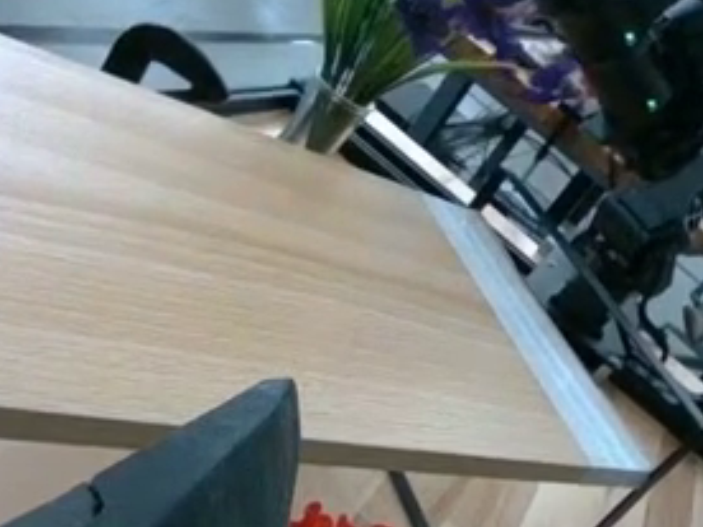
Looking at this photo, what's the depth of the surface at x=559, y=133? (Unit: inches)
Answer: approx. 73 in
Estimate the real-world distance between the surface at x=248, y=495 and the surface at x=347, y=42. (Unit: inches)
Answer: approx. 18 in
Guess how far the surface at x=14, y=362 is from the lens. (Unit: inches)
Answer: approx. 9 in
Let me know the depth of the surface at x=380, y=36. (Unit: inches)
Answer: approx. 20 in
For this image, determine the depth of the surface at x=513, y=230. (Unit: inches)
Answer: approx. 37 in
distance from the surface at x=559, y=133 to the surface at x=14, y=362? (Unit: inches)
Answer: approx. 69 in
